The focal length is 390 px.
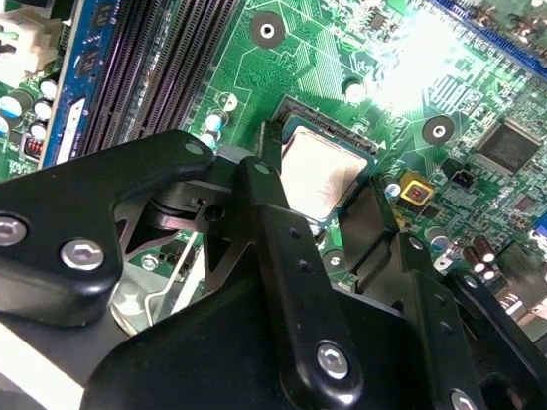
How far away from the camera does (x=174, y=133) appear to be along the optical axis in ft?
0.354

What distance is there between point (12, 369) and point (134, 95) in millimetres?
105

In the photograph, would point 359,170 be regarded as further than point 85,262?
Yes

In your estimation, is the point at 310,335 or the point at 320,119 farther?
the point at 320,119

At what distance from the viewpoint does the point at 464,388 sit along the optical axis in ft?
0.235

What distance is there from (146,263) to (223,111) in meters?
0.086

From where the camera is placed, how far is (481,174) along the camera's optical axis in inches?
6.25

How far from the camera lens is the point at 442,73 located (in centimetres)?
13.8

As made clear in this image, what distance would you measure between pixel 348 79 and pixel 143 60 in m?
0.073

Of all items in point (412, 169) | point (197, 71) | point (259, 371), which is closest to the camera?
point (259, 371)

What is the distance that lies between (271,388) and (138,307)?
0.170m

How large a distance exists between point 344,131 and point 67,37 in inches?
4.09

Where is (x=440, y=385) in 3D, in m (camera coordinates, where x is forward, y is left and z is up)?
(0.070, -0.030, -0.032)

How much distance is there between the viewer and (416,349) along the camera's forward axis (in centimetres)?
7.9

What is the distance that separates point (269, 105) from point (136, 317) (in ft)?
0.443

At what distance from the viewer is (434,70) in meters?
0.137

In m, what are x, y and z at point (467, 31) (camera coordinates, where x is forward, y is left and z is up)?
(0.130, -0.066, 0.060)

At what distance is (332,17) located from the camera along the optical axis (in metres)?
0.129

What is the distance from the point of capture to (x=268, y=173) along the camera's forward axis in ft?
0.379

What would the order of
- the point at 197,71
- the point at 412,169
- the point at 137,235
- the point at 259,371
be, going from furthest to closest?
the point at 412,169 > the point at 197,71 > the point at 137,235 > the point at 259,371

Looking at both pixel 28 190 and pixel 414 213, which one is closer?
pixel 28 190

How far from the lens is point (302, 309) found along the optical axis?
0.070 meters

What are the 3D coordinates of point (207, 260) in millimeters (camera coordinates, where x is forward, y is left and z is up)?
(109, 18, -15)
